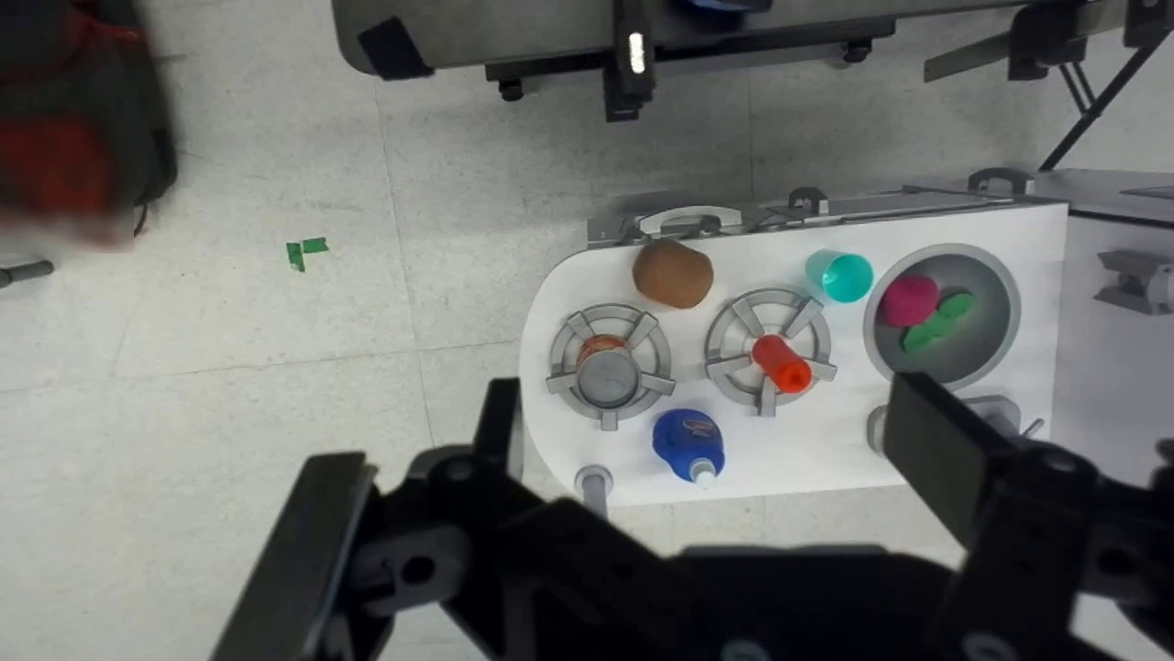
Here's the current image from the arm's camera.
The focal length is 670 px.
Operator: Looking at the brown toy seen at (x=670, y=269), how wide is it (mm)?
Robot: 77 millimeters or so.
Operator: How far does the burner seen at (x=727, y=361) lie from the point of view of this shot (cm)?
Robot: Depth: 72.8 centimeters.
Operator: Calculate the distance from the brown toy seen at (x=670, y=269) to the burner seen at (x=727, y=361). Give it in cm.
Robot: My estimate is 14.3 centimeters.
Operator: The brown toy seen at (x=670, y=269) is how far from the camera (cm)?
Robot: 64.5 centimeters from the camera.
